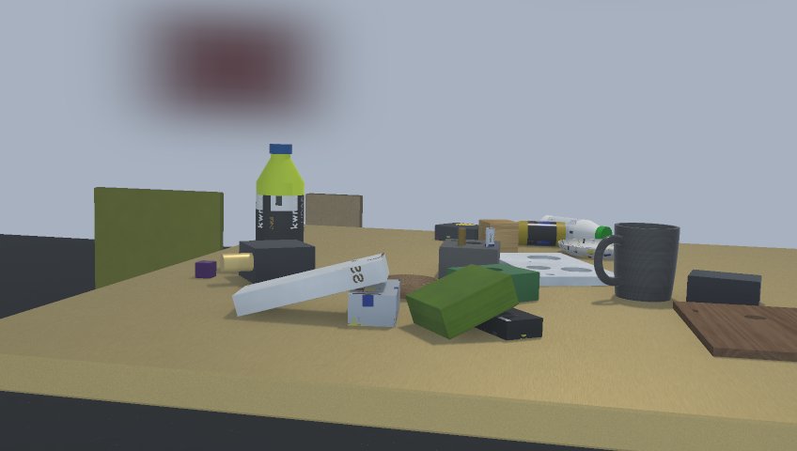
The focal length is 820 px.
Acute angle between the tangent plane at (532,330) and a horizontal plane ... 90°
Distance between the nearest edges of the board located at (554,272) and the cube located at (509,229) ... 3.1 in
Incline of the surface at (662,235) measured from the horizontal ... 89°
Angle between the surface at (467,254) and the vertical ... 0°
